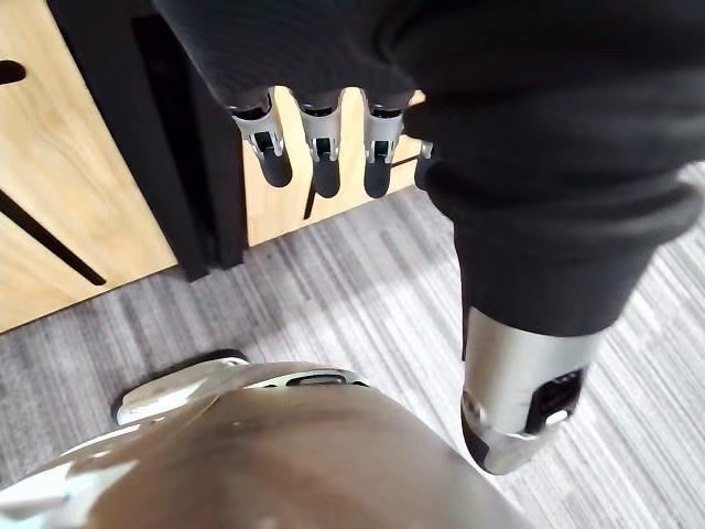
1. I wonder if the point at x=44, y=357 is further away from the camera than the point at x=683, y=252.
no
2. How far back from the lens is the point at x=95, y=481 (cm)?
13.1cm
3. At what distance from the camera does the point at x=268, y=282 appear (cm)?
70.2cm
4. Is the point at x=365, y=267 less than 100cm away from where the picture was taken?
yes
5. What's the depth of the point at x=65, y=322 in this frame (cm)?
57.3cm
